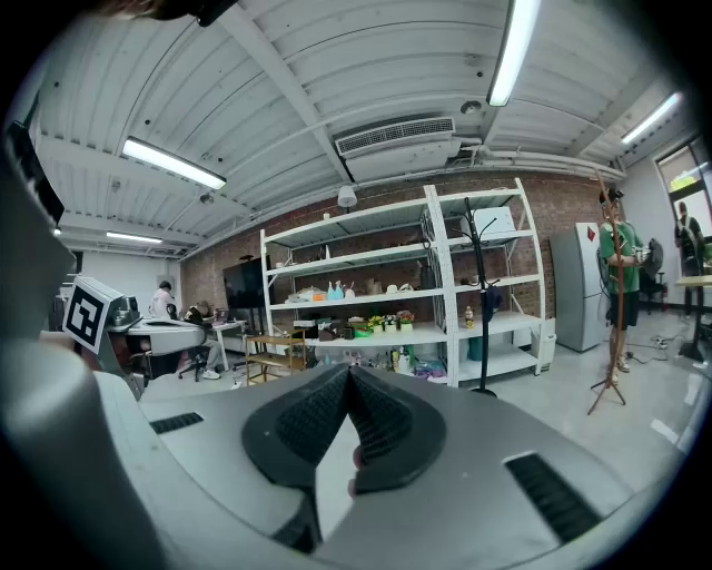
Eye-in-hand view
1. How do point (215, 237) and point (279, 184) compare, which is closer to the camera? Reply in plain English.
Point (279, 184), by the look of it.
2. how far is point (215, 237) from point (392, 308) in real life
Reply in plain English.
About 4.11 meters.
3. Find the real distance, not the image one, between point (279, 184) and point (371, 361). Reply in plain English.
Just about 2.95 meters.
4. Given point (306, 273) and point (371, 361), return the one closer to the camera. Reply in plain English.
That would be point (371, 361).
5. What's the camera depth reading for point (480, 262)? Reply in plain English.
Around 1.14 meters.
